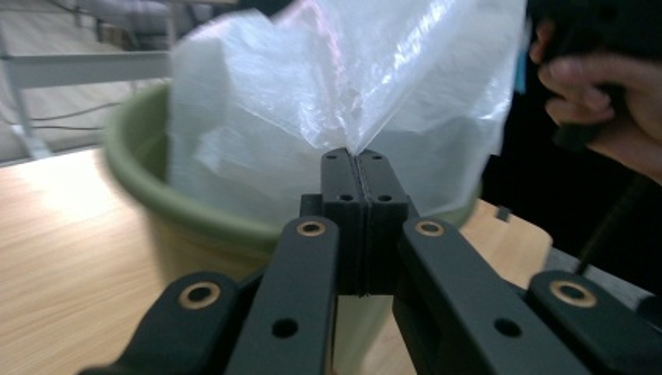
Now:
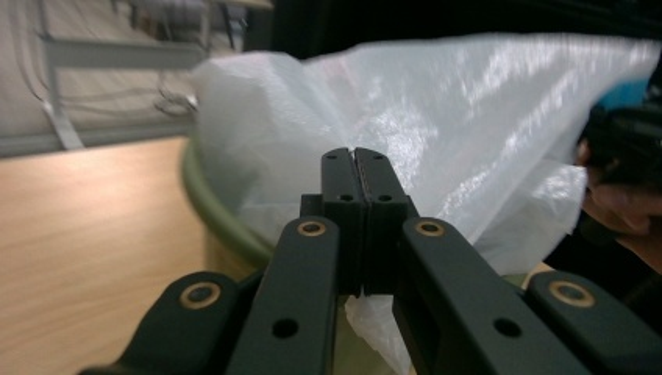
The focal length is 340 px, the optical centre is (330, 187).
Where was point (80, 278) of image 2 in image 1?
[43, 285]
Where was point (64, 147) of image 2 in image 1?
hidden
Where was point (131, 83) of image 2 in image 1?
[104, 96]
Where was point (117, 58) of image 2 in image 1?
[84, 71]
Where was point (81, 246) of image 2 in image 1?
[44, 252]
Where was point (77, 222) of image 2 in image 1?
[38, 230]
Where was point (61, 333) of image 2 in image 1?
[24, 340]
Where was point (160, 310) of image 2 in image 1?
on the gripper
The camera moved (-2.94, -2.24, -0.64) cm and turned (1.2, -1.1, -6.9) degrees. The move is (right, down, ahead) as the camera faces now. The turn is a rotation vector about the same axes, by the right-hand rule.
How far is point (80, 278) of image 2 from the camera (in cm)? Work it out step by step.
Same point in image 1: (43, 285)
Lens distortion: small
With the camera's turn undone = (43, 285) rotated by (-1.2, 1.1, 6.9) degrees = (43, 257)
Parallax in x = 43 - 80 = -37 px
Pixels from centre = 43 - 330 = -287 px
Depth = (focal length · move right - pixels from centre · move ahead) / parallax = (340 · (-2.94) - (-287) · (-0.64)) / (-37) = (-999.6 - 183.68) / (-37) = -1183.28 / (-37) = 32.0 cm
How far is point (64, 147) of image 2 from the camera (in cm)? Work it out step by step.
Same point in image 1: hidden, so can't triangulate
Estimated depth ≈ 142.7 cm
